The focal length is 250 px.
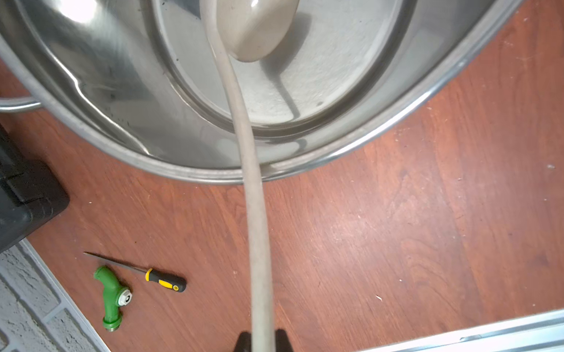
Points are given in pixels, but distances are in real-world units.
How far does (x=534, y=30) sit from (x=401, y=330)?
1.041 feet

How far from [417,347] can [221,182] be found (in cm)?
35.7

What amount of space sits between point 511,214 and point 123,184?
450 mm

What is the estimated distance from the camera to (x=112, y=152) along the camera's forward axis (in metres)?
0.122

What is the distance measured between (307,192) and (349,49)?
139 mm

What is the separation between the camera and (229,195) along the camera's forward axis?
30.2cm

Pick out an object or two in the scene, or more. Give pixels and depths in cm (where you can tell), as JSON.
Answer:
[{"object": "small screwdriver", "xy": [165, 280], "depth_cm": 33.0}, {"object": "cream-beige spoon", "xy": [254, 208]}]

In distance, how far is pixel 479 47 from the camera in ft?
0.310

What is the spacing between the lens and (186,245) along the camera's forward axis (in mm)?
327

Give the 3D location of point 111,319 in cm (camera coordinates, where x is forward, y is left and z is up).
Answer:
(35.3, 27.0, -21.2)

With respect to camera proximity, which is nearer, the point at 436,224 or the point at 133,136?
the point at 133,136

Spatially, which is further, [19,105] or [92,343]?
[92,343]

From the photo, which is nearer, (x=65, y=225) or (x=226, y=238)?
(x=226, y=238)

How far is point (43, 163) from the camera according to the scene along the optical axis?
31.5 centimetres

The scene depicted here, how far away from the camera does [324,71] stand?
9.83 inches

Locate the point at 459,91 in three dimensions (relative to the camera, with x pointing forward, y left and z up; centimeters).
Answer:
(24.8, -16.3, 7.2)

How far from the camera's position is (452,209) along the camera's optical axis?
27.4 centimetres

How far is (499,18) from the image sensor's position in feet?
0.303
